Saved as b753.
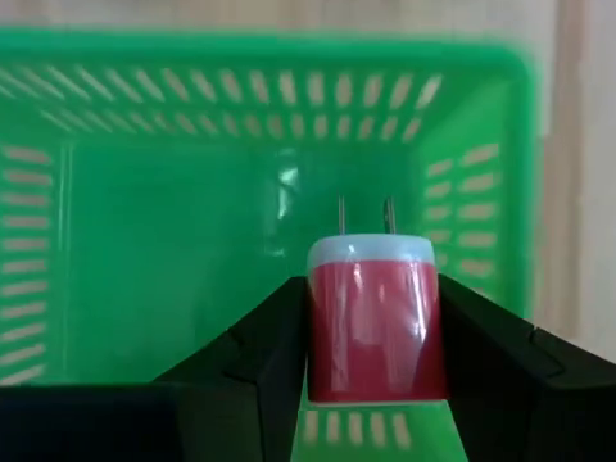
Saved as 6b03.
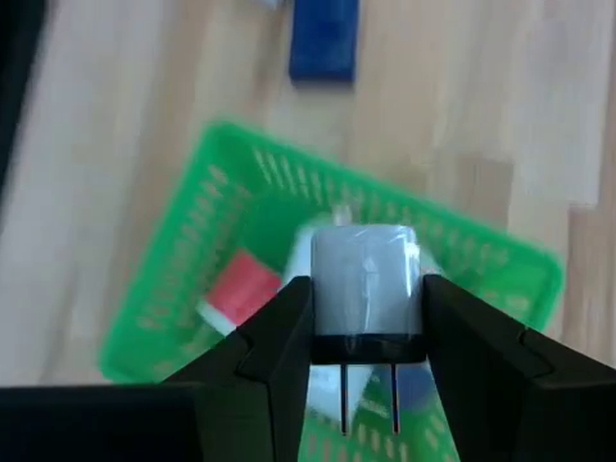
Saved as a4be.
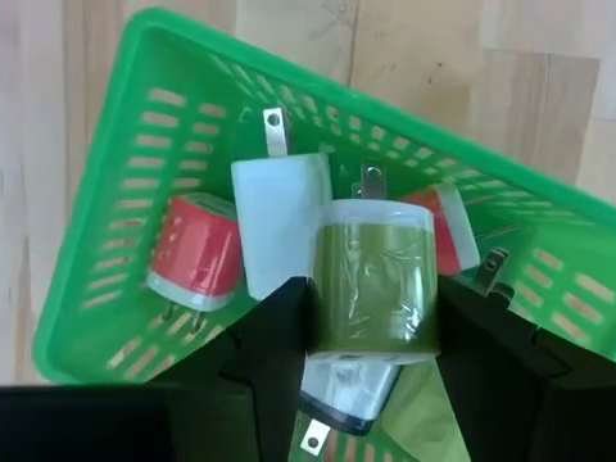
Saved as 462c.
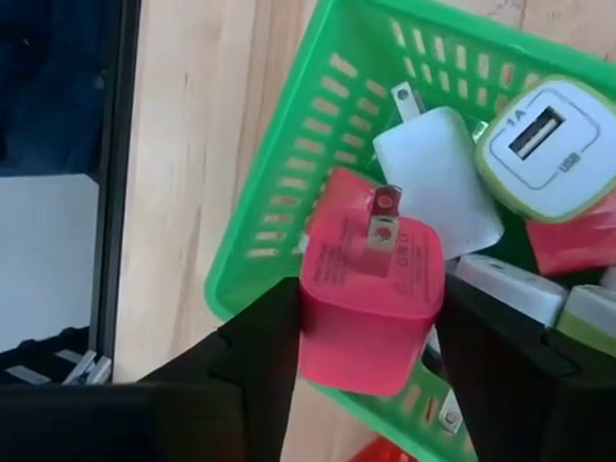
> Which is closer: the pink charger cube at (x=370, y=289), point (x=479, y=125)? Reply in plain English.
Pretty sure it's the pink charger cube at (x=370, y=289).
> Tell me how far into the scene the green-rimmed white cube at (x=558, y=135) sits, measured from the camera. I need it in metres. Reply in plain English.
Roughly 0.103 meters.
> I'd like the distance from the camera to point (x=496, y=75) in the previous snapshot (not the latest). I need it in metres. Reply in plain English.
Somewhere near 0.147 meters.
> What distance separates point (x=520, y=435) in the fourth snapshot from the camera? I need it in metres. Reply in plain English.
0.065 meters.
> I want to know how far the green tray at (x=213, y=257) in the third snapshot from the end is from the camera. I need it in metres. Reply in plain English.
I'd estimate 0.215 meters.
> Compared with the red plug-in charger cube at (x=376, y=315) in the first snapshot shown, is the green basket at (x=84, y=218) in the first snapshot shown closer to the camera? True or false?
false
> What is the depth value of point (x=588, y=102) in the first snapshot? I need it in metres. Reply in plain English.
Its depth is about 0.137 meters.
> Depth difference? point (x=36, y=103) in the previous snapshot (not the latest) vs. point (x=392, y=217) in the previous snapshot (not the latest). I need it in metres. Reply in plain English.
Just about 0.092 meters.
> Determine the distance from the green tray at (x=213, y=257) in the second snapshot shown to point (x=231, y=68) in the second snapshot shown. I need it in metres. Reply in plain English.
Somewhere around 0.108 meters.
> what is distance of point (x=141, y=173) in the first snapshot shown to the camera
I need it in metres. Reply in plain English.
Point (x=141, y=173) in the first snapshot shown sits about 0.150 meters away.
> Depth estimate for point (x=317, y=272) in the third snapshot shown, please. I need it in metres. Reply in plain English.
0.091 meters from the camera.
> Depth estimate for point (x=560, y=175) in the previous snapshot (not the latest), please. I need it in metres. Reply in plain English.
About 0.149 meters from the camera.
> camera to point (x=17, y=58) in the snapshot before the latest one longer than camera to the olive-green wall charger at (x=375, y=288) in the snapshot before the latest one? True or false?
true
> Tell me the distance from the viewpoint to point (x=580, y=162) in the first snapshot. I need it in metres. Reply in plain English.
Close to 0.138 meters.
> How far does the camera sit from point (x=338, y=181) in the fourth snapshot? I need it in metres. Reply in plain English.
Close to 0.156 meters.
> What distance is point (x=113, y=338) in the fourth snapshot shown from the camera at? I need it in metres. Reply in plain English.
The depth is 0.254 meters.
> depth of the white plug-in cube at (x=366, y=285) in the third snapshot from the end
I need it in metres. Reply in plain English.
I'd say 0.099 meters.
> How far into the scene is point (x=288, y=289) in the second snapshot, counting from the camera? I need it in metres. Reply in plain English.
Close to 0.097 meters.
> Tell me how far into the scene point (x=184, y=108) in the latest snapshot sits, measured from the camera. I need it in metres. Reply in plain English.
Maybe 0.217 meters.
